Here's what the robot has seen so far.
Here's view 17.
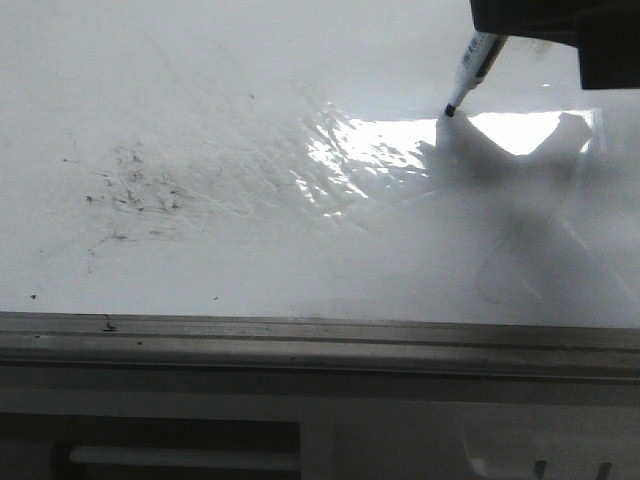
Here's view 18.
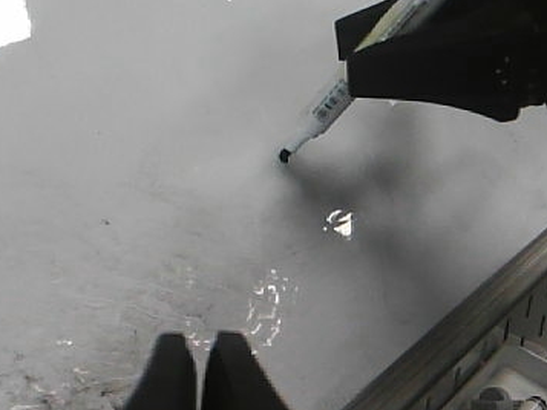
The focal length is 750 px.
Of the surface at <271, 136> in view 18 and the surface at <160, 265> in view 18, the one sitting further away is the surface at <271, 136> in view 18.
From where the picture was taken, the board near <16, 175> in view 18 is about 0.293 m away.
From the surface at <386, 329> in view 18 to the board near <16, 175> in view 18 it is 0.197 m.
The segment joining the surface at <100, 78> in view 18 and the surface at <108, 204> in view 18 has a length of 0.059 m.
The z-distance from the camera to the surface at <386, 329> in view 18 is 0.386 m.
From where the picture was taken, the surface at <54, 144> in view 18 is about 0.307 m away.
